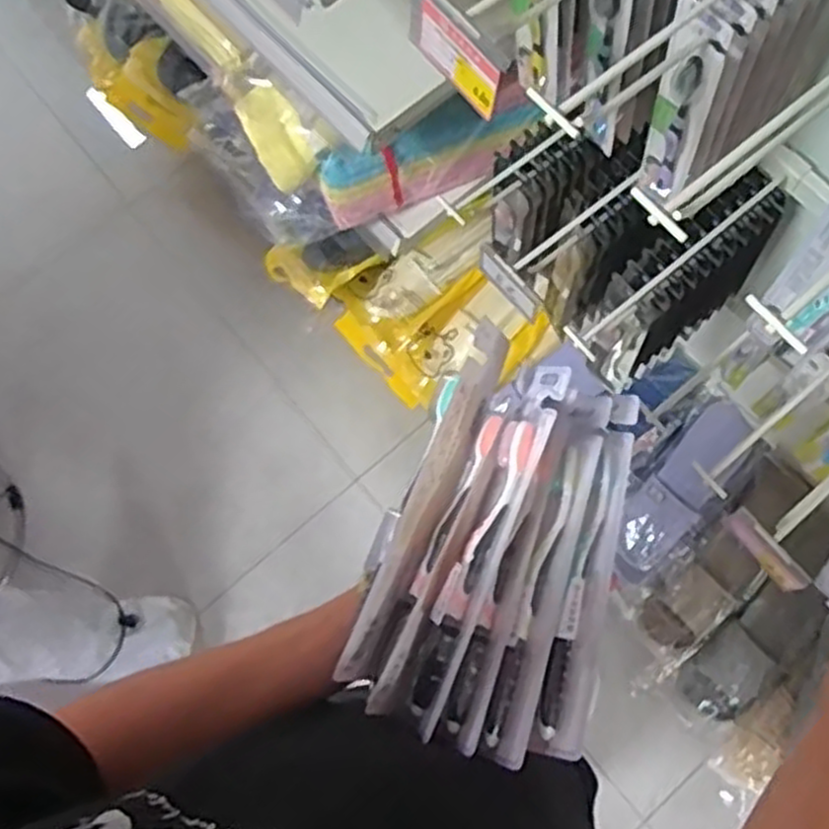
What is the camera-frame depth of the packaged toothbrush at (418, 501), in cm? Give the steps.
Opposite edges: (503, 334), (340, 683)
True size parallel to the image plane ~ 24.3 cm
Size in the image = sqrt((503 - 340)**2 + (683 - 334)**2) = 385 px
Focal length ~ 770 px
Distance from the camera = focal length * true size / size in the image = 770 * 24.3 / 385 = 48.6 cm
